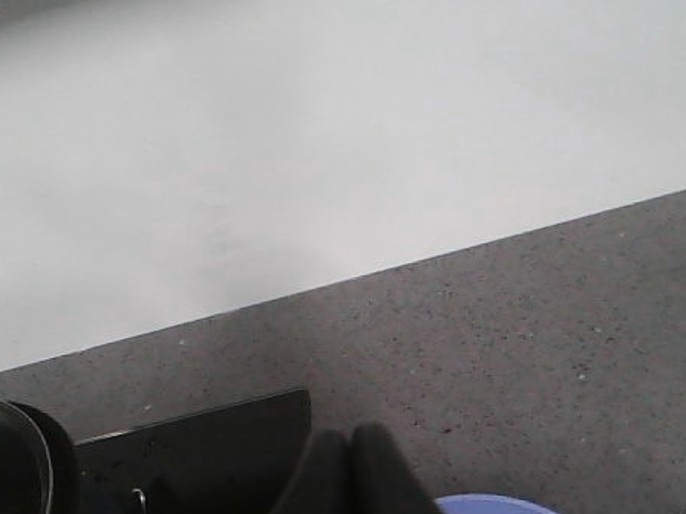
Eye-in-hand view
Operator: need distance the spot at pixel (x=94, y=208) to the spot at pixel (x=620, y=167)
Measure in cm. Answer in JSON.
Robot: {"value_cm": 38.5}
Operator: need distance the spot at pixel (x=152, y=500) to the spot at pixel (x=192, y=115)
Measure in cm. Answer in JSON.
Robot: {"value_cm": 24.3}
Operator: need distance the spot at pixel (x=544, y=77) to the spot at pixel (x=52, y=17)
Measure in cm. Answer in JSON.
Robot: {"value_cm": 30.9}
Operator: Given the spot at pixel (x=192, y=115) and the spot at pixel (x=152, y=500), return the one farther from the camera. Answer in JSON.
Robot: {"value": "spot at pixel (x=192, y=115)"}
